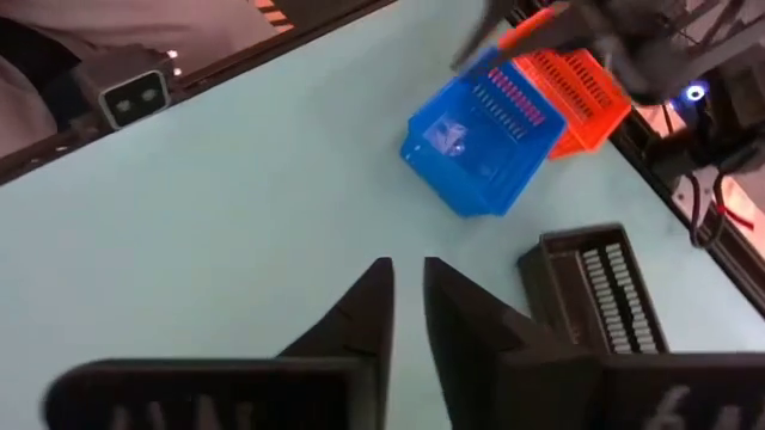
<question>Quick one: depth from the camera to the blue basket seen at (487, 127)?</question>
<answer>Approx. 42.8 centimeters</answer>
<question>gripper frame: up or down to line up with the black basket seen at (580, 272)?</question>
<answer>Down</answer>
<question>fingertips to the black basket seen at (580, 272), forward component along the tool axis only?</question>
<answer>Approx. 27.1 centimeters</answer>
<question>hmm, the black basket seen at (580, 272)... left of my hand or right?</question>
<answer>Right</answer>
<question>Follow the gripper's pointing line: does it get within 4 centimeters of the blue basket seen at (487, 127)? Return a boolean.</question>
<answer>False</answer>
